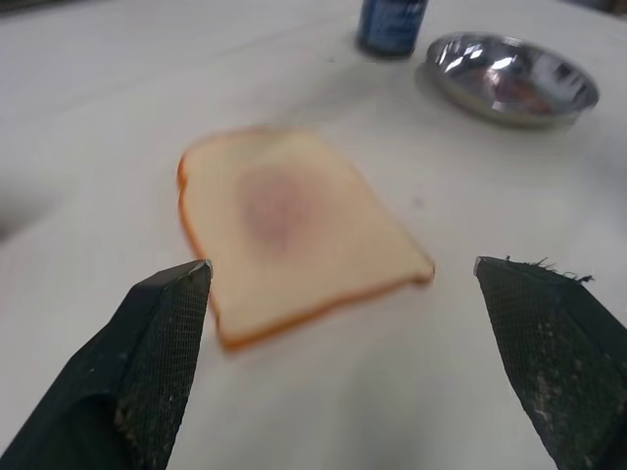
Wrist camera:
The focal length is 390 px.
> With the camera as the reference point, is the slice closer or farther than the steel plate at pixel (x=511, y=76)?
closer
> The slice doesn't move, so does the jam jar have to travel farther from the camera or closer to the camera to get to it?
closer
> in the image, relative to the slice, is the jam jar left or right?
right
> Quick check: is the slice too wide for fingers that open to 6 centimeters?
yes
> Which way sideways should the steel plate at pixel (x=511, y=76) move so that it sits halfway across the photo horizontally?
left
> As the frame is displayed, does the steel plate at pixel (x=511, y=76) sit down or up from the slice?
up
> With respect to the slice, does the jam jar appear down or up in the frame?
up
